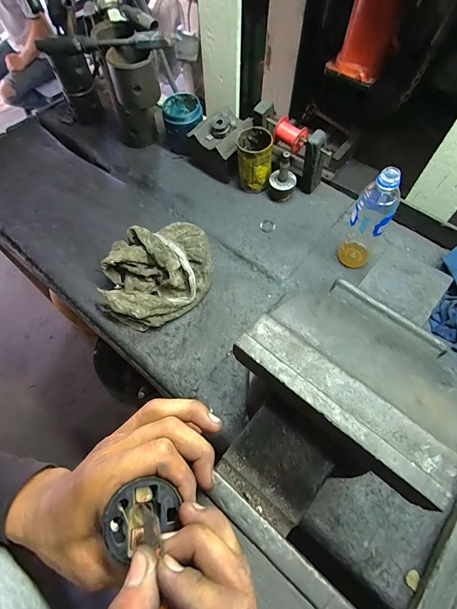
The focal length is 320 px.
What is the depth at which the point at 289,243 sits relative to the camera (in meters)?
0.678

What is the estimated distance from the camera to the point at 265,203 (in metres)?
0.726

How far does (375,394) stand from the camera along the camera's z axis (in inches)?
10.57

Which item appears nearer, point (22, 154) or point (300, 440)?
point (300, 440)

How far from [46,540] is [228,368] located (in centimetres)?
36.4

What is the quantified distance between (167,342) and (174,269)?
13.5 centimetres

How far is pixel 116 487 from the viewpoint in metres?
0.198

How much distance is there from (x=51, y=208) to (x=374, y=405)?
2.639 feet

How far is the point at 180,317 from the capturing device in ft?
1.978

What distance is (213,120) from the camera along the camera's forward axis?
71.3 cm

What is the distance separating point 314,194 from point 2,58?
2.457m

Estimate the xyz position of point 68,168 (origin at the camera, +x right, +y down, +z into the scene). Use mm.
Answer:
(-407, -344, 806)

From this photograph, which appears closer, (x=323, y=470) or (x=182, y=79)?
(x=323, y=470)

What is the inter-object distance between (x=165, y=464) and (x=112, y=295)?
16.69 inches

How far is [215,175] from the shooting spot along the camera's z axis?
2.500ft

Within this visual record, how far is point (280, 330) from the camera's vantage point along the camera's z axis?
0.298 m

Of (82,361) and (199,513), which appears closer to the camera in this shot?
(199,513)

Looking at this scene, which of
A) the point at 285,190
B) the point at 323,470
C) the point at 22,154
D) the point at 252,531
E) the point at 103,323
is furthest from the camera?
the point at 22,154

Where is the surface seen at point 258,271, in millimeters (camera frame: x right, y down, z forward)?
(62, -69, 653)

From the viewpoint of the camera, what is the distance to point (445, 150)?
64.5 cm

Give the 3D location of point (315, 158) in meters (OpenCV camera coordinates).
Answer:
(0.174, -0.294, 0.638)

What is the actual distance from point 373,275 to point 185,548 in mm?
409

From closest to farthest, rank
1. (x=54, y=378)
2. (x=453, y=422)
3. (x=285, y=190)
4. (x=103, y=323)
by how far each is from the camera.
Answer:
(x=453, y=422) → (x=103, y=323) → (x=285, y=190) → (x=54, y=378)
